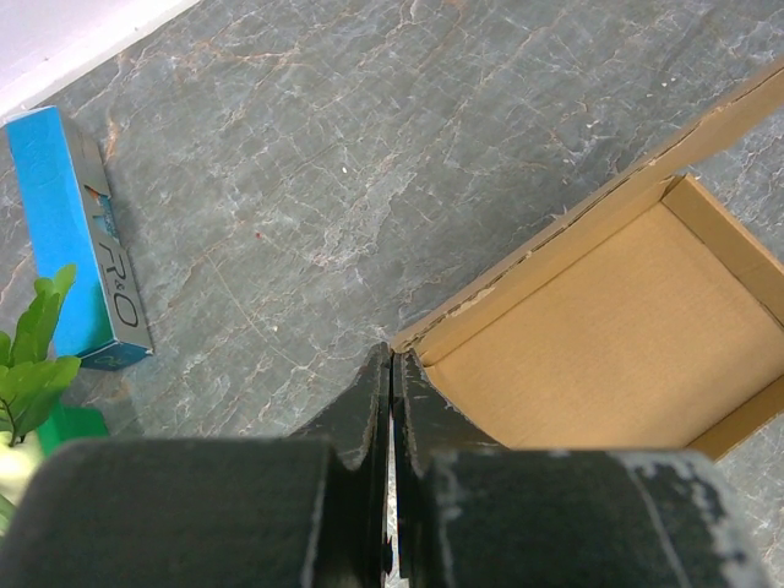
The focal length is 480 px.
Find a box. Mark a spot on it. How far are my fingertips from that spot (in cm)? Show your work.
Where the fingertips would meet: at (391, 358), depth ≈ 14.9 cm
Box: at (64, 186), depth ≈ 32.6 cm
Forward = object depth - fingertip depth = 32.6 - 14.9 = 17.7 cm
Right of the fingertips ≈ -22.8 cm
Down from the fingertips ≈ -9.4 cm
Straight-line distance = sqrt(forward^2 + right^2 + down^2) = sqrt(17.7^2 + (-22.8)^2 + (-9.4)^2) = 30.4 cm
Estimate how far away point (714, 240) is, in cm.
29.5
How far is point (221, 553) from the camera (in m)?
0.03
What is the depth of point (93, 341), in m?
0.30
